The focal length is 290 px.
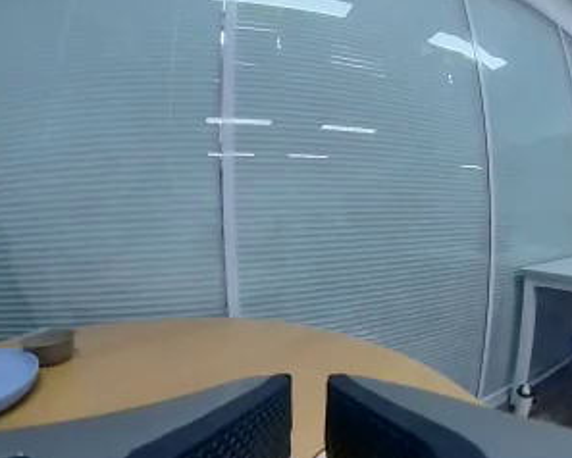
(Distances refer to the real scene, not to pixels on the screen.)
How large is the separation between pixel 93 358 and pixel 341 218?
734 millimetres

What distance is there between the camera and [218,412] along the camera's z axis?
7.9cm

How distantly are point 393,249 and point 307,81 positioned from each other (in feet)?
2.031

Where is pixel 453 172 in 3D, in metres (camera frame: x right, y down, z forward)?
(0.637, -0.220, 0.993)

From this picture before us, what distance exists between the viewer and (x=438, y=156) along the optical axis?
0.975 m

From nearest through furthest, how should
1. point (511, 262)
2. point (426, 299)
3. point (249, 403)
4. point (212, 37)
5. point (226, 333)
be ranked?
point (249, 403)
point (226, 333)
point (212, 37)
point (426, 299)
point (511, 262)

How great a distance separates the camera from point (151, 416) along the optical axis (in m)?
0.072

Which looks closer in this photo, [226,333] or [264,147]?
[226,333]

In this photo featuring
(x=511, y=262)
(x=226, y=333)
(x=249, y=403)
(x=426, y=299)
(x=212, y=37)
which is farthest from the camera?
(x=511, y=262)

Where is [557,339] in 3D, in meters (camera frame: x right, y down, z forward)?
(1.509, 0.631, 1.173)

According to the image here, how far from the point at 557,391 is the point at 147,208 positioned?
6.716 feet

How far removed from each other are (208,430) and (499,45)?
1.751 metres

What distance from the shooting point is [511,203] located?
1076 millimetres

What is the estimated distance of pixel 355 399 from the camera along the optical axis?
0.083 metres

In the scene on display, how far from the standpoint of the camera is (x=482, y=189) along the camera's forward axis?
1031 mm

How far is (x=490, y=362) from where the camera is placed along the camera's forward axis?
1.074 metres

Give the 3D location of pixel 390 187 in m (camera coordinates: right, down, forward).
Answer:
(0.347, -0.140, 0.929)

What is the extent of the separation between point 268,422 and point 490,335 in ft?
4.563

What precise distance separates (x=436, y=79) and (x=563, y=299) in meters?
1.363

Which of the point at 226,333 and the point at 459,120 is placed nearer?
the point at 226,333

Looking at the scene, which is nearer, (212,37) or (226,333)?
(226,333)

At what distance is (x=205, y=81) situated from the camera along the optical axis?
80.6 cm

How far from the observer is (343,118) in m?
0.887
